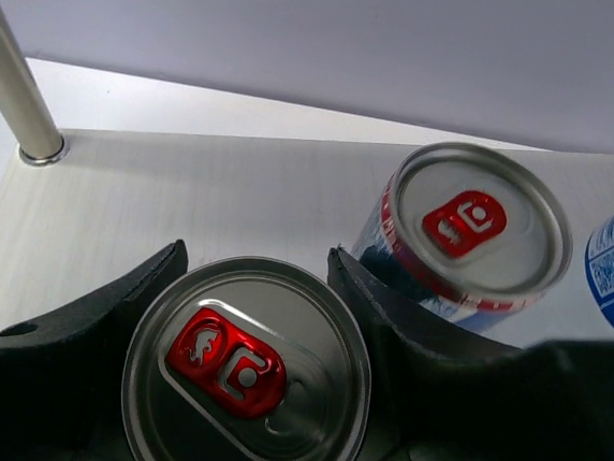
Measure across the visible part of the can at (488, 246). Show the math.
Real size ≈ 5.0 cm
Edges: (388, 184), (551, 285)
Size in the image = √((551 − 388)² + (285 − 184)²) = 192 px
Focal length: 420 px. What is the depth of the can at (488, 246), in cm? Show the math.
Distance = focal length × real size / size in the image = 420 × 5.0 / 192 = 10.9 cm
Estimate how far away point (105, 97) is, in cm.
39.4
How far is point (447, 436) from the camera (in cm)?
5.6
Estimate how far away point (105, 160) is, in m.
0.276
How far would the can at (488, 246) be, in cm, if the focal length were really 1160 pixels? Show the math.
Distance = focal length × real size / size in the image = 1160 × 5.0 / 192 = 30.2 cm
